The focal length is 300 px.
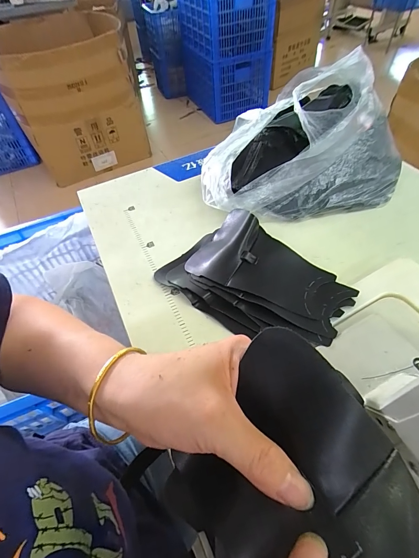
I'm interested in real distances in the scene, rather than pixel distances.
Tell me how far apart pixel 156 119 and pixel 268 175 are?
241.5 cm

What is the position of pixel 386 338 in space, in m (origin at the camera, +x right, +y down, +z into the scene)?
(0.179, 0.061, 0.303)

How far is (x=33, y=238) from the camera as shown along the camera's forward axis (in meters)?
0.72

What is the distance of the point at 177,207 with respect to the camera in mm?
501

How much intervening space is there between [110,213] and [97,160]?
61.59 inches

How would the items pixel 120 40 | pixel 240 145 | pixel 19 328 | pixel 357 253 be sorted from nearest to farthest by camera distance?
pixel 19 328 → pixel 357 253 → pixel 240 145 → pixel 120 40

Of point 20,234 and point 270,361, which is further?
point 20,234

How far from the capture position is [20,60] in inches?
54.83

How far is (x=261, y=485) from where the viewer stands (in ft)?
0.47

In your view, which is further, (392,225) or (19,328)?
(392,225)

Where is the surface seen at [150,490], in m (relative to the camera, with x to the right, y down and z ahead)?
(-0.072, 0.255, 0.360)

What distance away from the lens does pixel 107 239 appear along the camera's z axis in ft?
1.53

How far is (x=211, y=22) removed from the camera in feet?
6.62

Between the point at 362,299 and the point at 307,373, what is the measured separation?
0.22 m

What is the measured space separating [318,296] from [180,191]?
1.020 ft

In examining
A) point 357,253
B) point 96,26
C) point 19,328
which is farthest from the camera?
point 96,26

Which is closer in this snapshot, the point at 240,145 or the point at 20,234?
the point at 240,145

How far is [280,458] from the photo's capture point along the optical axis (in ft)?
0.48

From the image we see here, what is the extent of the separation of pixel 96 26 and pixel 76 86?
2.918 feet

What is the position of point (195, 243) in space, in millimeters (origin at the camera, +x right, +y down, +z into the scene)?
(-21, -53, 445)

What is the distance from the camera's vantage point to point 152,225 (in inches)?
19.01

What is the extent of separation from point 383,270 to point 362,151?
207mm

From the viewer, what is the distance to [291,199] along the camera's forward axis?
45.0 centimetres
